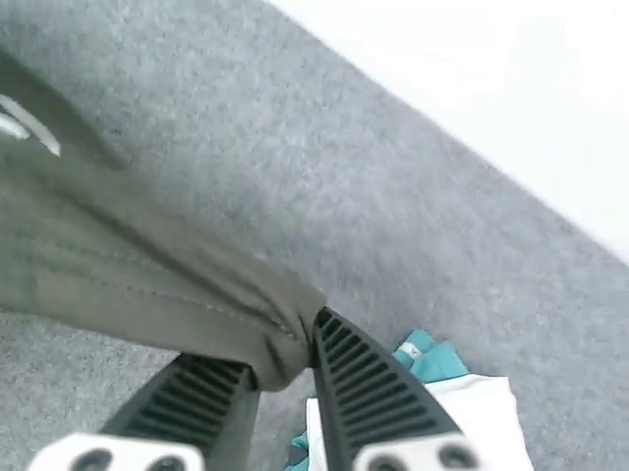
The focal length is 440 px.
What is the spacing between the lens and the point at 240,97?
1.285 feet

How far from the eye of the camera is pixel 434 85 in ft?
1.428

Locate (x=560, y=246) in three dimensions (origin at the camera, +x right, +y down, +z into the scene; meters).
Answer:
(0.263, 0.012, 0.494)

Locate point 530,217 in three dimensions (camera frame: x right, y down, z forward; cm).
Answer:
(22.6, -2.1, 48.8)

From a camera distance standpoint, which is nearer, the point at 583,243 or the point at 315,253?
the point at 315,253

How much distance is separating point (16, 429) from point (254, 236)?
0.204m

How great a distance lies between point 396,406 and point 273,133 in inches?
13.26

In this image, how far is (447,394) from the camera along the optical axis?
1.126ft

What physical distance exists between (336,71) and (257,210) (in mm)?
169

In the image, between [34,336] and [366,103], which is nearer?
[34,336]

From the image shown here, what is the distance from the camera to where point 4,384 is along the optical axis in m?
0.283

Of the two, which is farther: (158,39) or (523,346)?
(523,346)

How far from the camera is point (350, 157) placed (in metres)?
0.420

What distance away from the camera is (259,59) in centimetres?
40.8

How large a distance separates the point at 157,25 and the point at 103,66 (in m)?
0.061

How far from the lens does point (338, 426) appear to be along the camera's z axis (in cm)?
8.7

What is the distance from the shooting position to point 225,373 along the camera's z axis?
10.3 cm
